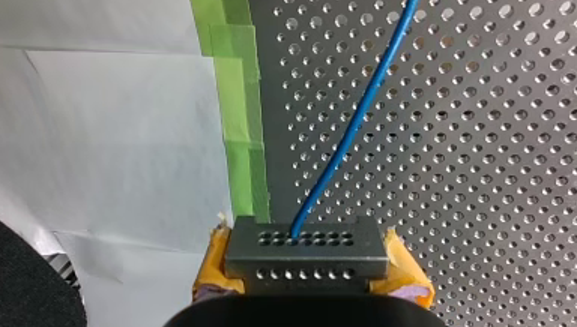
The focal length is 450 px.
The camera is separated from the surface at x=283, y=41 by 380 millimetres.
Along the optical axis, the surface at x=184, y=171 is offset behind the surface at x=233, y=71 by 76 millimetres.
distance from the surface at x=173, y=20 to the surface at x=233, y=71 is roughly 65 millimetres
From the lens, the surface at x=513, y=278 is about 438 millimetres away.
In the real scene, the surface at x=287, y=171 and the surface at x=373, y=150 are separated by 86 millimetres, point to point.
